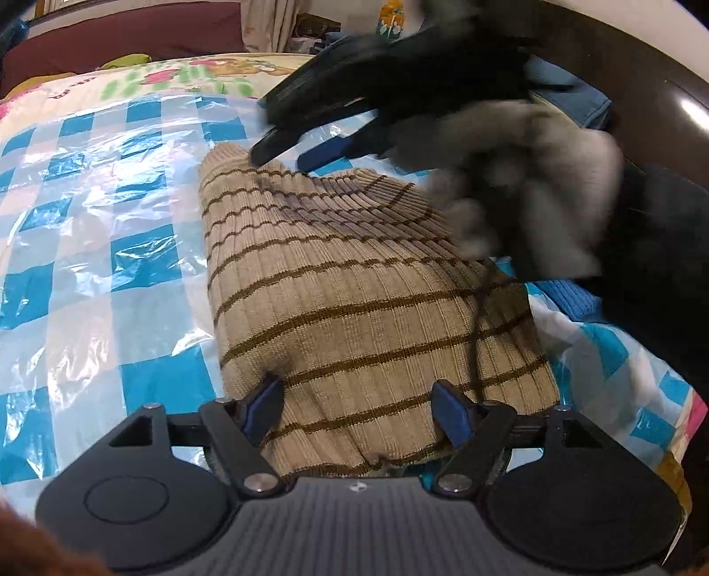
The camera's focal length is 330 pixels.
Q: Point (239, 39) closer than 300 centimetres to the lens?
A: Yes.
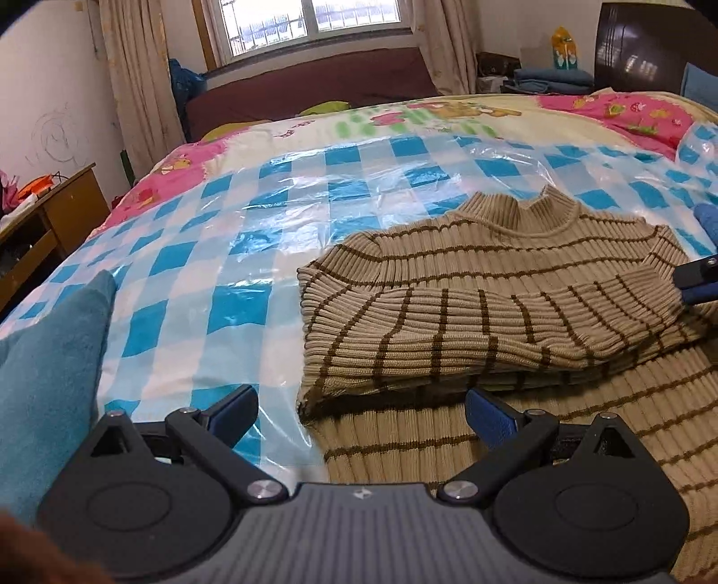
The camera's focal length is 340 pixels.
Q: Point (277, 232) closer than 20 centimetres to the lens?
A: No.
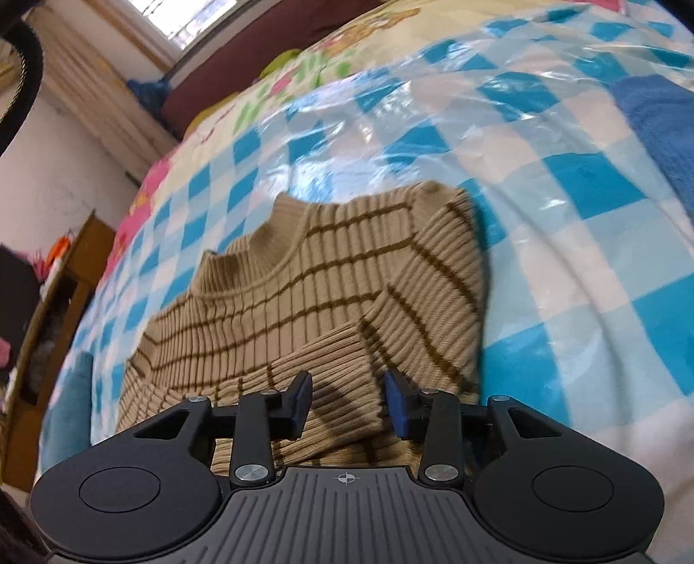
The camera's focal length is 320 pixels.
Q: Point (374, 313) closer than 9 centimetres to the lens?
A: No.
